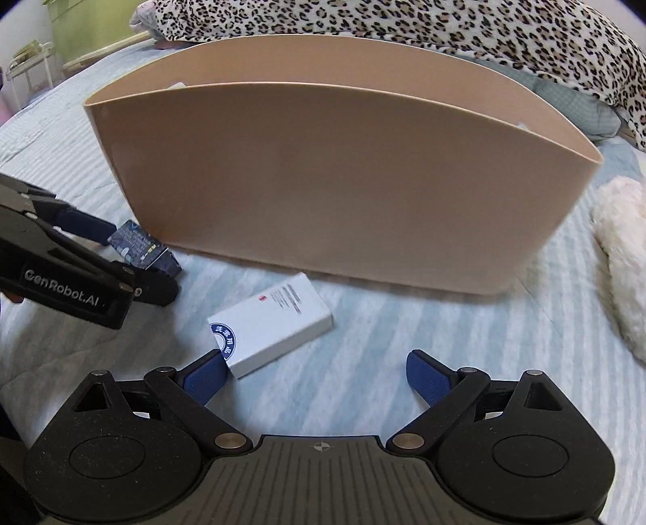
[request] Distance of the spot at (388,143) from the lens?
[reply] The spot at (388,143) sits about 9.6cm away.
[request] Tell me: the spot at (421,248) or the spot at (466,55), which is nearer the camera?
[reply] The spot at (421,248) is closer to the camera.
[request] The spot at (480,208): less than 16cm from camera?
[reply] Yes.
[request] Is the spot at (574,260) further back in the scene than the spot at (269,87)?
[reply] Yes.
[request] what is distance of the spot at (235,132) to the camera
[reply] It's 10.2cm away.
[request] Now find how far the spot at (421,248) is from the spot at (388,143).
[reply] About 6.0cm.
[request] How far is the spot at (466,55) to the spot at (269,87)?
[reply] About 59.8cm apart.
